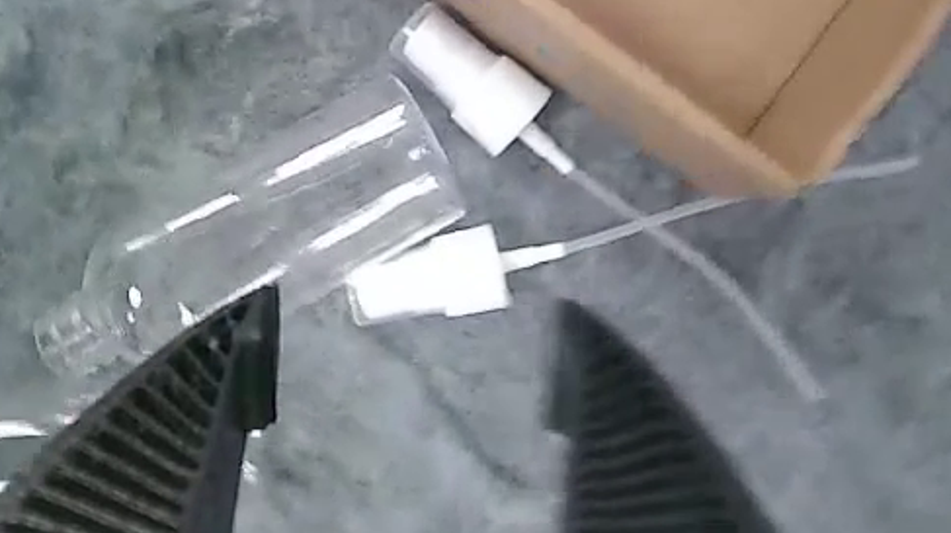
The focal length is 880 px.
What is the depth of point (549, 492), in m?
0.245
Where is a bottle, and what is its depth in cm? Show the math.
Location: (346, 190)
Edges: (43, 359), (435, 139)
Apparent span = sqrt((435 - 43)**2 + (359 - 139)**2) = 450 px
Actual span ~ 12.9 cm
Distance from the camera = focal length * actual span / apparent span = 880 * 12.9 / 450 = 25.2 cm
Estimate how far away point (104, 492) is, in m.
0.091
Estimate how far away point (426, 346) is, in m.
0.248
